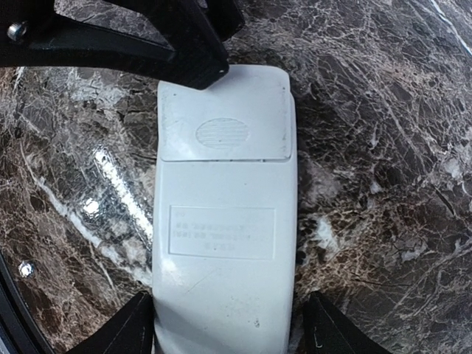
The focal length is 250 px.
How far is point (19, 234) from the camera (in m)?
0.118
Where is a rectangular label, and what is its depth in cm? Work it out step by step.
Location: (231, 232)
Opposite edges: (169, 230), (273, 234)
Span in the image = sqrt((273 - 169)^2 + (234 - 230)^2) = 104 px
Actual span ≈ 3.7 cm
Depth = focal length * actual span / span in the image = 250 * 3.7 / 104 = 8.9 cm
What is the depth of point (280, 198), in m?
0.086
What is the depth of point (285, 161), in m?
0.088
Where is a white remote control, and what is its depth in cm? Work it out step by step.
Location: (225, 204)
Opposite edges: (154, 209), (296, 209)
Span in the image = 296 - 154 = 142 px
Actual span ≈ 5.2 cm
Depth = focal length * actual span / span in the image = 250 * 5.2 / 142 = 9.2 cm
